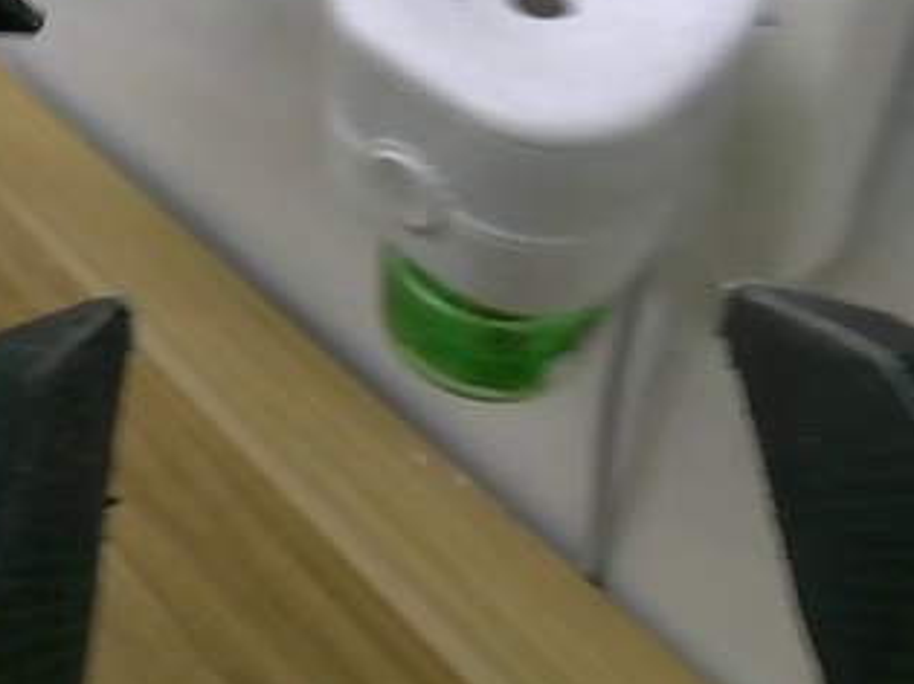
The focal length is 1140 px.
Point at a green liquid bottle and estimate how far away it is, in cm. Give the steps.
Location: (483, 328)
Edges: (383, 312), (559, 360)
Apparent size = √((559 − 383)² + (360 − 312)²) = 182 px
Actual size ≈ 3.4 cm
Depth = focal length × actual size / apparent size = 1140 × 3.4 / 182 = 21.3 cm
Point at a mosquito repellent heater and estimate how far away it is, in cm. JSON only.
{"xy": [538, 111], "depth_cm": 15.2}
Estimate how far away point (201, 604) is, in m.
0.36
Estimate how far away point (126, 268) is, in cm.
48.1
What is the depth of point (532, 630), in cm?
35.0
